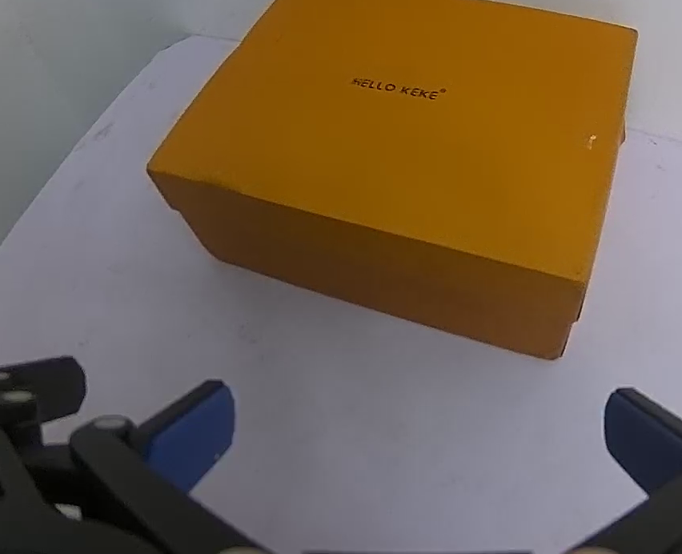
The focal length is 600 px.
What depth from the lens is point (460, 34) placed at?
38.6 cm

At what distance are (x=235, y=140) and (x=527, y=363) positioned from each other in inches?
10.15

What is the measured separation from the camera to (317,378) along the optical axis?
44.4 centimetres

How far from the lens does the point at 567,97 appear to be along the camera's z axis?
0.34 m

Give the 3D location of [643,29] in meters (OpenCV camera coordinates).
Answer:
(0.211, -0.180, 0.358)

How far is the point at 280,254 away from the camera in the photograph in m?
0.43

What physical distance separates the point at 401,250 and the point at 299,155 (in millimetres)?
88

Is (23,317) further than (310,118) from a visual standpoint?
Yes

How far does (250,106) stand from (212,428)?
31.3 cm

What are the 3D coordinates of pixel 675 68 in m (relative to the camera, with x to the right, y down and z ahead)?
(0.243, -0.157, 0.368)

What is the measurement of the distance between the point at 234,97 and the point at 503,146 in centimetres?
19.1

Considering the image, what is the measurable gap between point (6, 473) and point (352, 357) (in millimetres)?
377

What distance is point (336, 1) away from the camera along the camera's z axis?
0.43 meters

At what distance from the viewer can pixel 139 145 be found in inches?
24.40

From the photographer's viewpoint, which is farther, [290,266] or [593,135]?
[290,266]

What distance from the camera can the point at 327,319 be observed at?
463mm

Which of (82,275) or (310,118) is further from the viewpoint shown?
(82,275)

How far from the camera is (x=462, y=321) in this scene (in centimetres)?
40.2

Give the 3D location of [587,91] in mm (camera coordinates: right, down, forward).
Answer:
(153, -119, 339)

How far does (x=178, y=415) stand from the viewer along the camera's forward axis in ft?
0.35

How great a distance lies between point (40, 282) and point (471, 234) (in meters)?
0.46
